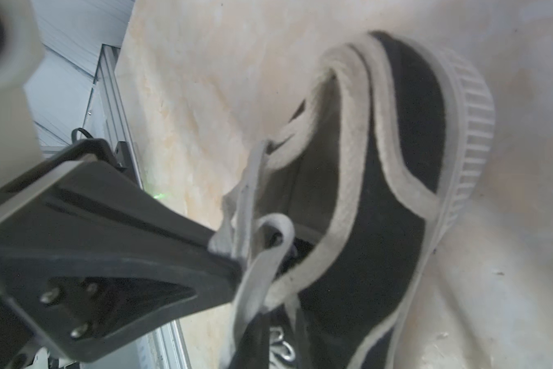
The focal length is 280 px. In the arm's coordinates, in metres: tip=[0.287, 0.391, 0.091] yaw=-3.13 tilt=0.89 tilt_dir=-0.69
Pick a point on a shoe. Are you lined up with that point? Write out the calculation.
Shoe: pixel (341, 208)
Where the gripper would land, going straight down: (380, 266)
Gap right in the picture ≈ 0.022 m (measured in the arm's xy plane; from this camera angle, the point appears left of the landing spot)
Gap up in the picture ≈ 0.037 m
Picture right, in the arm's axes = (cos(yaw), sin(yaw)) = (cos(-3.13), sin(-3.13)) = (-1.000, -0.012)
Picture up, in the arm's axes = (-sin(yaw), cos(yaw)) = (0.012, -1.000)
Move = gap right × picture right + gap up × picture up = 0.022 × (-1.000, -0.012) + 0.037 × (0.012, -1.000) = (-0.022, -0.037) m
Goal = tip + move = (0.287, 0.391) + (-0.022, -0.037) = (0.265, 0.354) m
Distance to move = √((-0.022)² + (-0.037)²) = 0.043 m
Lined up (within 0.02 m)? 0.043 ≥ 0.02, so no
